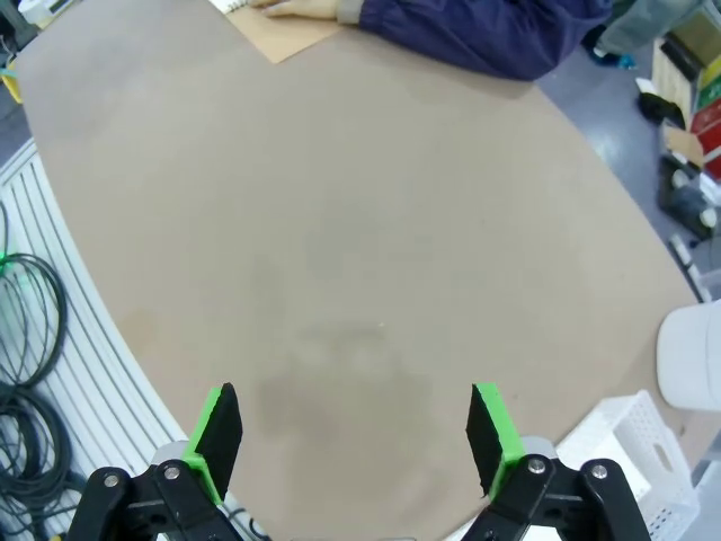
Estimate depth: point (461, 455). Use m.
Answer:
0.386 metres
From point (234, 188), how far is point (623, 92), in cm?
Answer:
193.4 centimetres
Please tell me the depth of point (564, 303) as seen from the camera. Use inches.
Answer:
16.6 inches
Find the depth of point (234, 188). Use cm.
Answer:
42.4 centimetres
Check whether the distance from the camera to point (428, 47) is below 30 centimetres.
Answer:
no
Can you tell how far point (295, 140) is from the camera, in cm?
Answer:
43.8 centimetres
